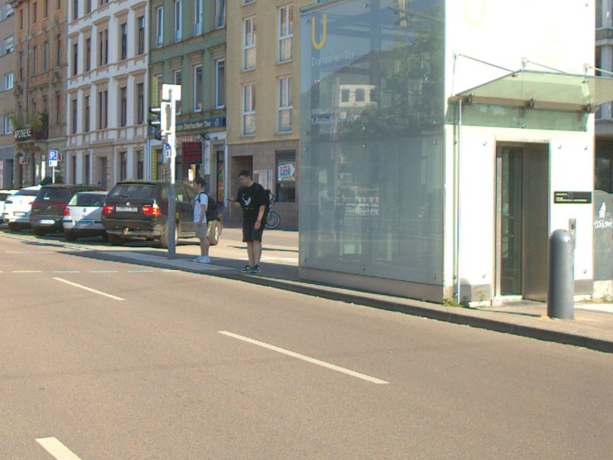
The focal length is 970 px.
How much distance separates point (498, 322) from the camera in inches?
450

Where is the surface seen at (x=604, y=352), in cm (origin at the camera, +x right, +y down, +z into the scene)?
(290, 113, 985)

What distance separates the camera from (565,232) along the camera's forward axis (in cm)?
1167

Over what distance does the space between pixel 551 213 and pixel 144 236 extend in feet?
46.2

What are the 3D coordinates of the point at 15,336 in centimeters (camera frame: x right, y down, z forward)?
(-287, 101, 937)

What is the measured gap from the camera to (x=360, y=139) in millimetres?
14265

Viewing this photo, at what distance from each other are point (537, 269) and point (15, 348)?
795cm

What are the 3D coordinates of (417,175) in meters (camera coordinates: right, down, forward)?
(1.49, -0.70, 13.30)

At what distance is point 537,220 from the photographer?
1397cm

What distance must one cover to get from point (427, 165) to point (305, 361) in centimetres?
501

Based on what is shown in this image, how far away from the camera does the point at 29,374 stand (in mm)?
7632

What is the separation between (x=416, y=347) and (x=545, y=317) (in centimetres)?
235

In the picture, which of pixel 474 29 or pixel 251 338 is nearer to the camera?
pixel 251 338

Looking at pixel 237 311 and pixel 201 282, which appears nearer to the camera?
pixel 237 311

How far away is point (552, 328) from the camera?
10.8 metres

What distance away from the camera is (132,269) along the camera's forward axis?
17.4 meters

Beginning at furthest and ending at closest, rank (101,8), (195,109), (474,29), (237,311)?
1. (101,8)
2. (195,109)
3. (474,29)
4. (237,311)

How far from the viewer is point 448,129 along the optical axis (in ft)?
41.6

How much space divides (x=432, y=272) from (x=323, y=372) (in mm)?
5030

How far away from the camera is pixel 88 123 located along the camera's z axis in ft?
196

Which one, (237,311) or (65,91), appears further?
(65,91)

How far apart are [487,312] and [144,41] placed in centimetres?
4185

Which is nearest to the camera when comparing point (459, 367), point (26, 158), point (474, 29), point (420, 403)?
point (420, 403)
